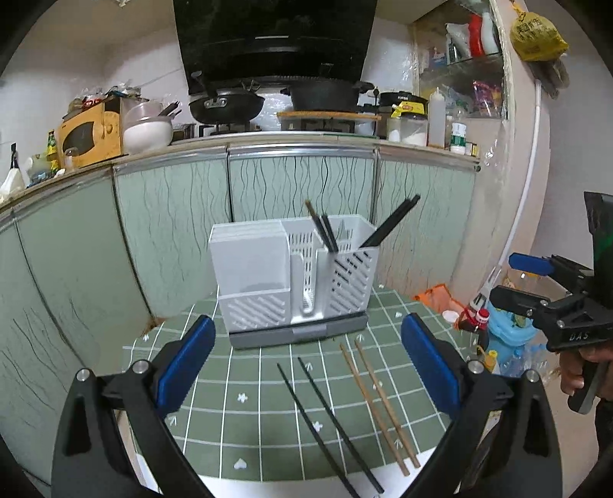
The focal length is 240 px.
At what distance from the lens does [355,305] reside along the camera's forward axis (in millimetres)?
382

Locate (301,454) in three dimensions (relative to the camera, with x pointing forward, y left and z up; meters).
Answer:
(0.206, 0.006, -0.239)

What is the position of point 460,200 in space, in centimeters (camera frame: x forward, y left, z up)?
(73.8, -58.2, 20.3)

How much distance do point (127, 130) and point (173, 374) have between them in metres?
0.842

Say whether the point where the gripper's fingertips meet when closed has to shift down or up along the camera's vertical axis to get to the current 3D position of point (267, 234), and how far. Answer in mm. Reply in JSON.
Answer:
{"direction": "up", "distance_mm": 61}

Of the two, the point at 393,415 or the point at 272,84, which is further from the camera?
the point at 272,84

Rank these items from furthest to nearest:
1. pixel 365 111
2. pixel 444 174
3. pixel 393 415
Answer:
pixel 365 111 > pixel 444 174 > pixel 393 415

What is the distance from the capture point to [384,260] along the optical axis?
0.815 metres

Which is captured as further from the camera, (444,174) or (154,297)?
(154,297)

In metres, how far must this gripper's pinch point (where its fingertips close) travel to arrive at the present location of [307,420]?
0.212

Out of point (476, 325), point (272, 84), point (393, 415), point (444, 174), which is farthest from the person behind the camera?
point (272, 84)

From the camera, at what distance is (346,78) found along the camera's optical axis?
0.939 metres

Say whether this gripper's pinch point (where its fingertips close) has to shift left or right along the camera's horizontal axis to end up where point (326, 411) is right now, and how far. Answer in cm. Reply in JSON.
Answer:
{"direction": "right", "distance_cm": 2.6}

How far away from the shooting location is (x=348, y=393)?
0.944ft

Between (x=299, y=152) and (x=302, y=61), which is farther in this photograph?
(x=302, y=61)

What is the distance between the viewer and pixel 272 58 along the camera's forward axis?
0.828 m

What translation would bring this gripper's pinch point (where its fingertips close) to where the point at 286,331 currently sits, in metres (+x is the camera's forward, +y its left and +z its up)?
(0.221, 0.031, -0.085)

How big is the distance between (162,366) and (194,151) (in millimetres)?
703

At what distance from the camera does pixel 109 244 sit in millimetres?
607

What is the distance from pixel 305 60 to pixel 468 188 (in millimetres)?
931

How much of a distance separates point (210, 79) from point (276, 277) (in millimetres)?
1161

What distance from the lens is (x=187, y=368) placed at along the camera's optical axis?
78 mm

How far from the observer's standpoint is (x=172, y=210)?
67.7cm

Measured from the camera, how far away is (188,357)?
0.080 m

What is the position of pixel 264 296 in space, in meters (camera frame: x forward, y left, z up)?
(0.323, 0.059, -0.059)

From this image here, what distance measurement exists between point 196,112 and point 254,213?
510 millimetres

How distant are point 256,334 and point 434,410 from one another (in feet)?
0.965
